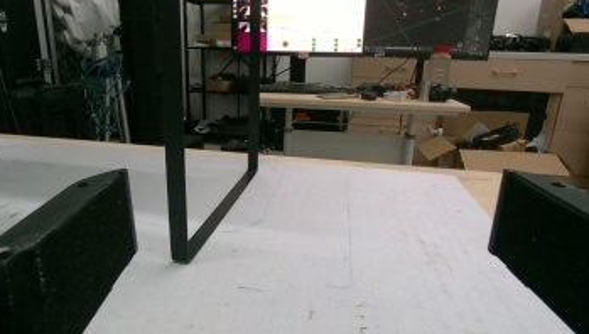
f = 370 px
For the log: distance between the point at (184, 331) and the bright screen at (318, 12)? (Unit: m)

1.61

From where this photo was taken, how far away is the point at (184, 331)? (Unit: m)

0.18

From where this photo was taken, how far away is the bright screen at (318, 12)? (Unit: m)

1.59

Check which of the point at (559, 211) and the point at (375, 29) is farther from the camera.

point at (375, 29)

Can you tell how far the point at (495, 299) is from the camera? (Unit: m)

0.22

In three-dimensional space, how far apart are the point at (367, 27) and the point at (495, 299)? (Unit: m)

1.59

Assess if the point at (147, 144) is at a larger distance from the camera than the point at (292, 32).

yes

